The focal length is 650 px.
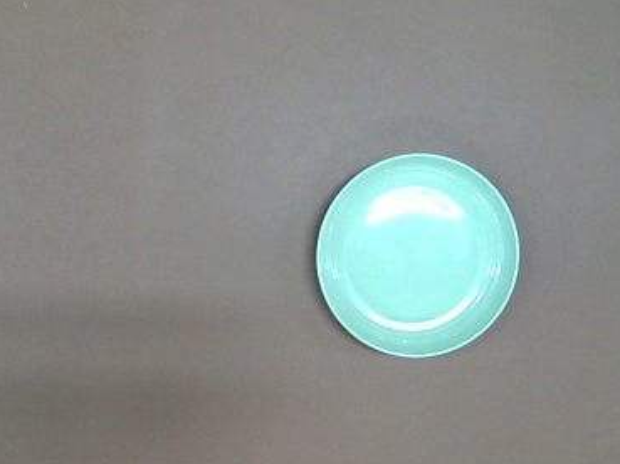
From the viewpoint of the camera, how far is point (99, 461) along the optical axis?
64.0cm

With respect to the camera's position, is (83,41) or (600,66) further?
(600,66)

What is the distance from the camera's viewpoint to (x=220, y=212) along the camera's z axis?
644mm

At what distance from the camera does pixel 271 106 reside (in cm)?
64.5

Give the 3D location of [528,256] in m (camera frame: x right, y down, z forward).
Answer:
(0.218, 0.026, 0.669)

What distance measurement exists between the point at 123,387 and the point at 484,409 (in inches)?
14.57

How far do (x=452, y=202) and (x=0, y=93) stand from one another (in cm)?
45.7

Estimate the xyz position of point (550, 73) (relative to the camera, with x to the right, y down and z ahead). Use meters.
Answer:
(0.235, -0.155, 0.666)

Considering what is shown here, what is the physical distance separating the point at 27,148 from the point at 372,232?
35.0cm

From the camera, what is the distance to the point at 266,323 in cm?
65.0

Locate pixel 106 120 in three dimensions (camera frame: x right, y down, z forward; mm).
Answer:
(-200, -109, 633)

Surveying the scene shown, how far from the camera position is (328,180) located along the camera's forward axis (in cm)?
65.2

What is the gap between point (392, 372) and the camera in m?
0.66

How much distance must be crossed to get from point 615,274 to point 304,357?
0.33 m

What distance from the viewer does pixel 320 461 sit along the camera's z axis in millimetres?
658

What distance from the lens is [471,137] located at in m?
0.66

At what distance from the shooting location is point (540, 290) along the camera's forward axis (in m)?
0.67

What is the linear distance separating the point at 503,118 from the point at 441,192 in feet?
0.32

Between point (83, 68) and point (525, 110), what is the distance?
0.44 meters
